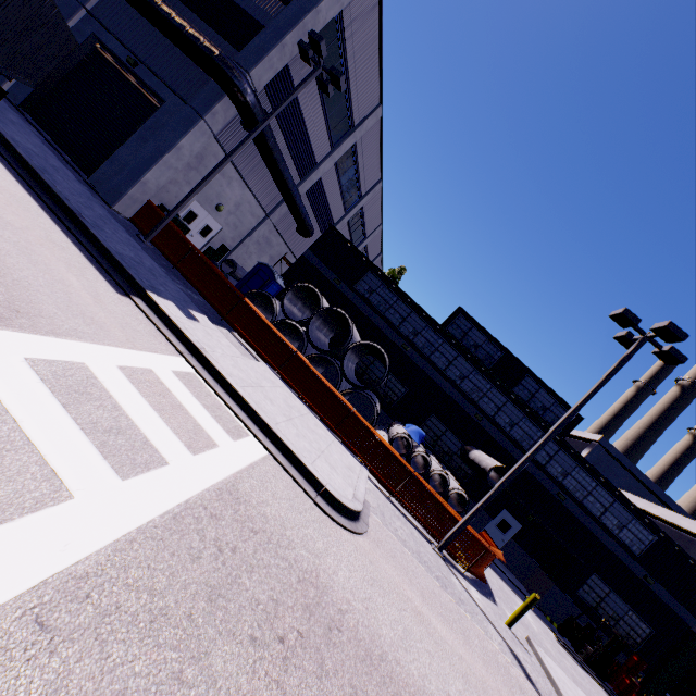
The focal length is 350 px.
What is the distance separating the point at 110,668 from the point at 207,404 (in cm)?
475

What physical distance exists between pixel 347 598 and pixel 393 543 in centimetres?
408

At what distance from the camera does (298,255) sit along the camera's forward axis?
28844mm

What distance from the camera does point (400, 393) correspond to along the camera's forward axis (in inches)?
840

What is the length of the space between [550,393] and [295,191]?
2059 centimetres

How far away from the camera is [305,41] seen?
14.6m

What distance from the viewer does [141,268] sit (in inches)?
386

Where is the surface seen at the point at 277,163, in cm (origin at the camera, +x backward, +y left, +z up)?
(-1683, 339, 891)

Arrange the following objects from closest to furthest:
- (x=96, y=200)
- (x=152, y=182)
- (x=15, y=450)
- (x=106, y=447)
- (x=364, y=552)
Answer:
(x=15, y=450)
(x=106, y=447)
(x=364, y=552)
(x=96, y=200)
(x=152, y=182)

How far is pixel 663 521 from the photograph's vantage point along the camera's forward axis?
25188 millimetres

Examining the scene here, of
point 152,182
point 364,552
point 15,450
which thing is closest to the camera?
point 15,450

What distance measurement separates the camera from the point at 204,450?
5.43 m

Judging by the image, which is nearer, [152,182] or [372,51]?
[152,182]

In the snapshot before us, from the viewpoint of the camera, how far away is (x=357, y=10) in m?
15.6

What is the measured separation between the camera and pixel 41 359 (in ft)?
13.7

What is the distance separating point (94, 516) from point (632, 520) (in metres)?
25.6

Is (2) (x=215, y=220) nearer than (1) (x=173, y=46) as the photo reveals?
No

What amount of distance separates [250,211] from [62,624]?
20.8 metres

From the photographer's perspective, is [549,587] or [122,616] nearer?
[122,616]

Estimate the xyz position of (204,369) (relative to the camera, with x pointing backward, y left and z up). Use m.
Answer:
(-8.02, 3.30, -0.49)

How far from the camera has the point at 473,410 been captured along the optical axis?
20.7 m

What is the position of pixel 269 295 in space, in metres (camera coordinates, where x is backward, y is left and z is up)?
(-16.16, 3.66, 2.45)

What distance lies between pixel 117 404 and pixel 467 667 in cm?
785
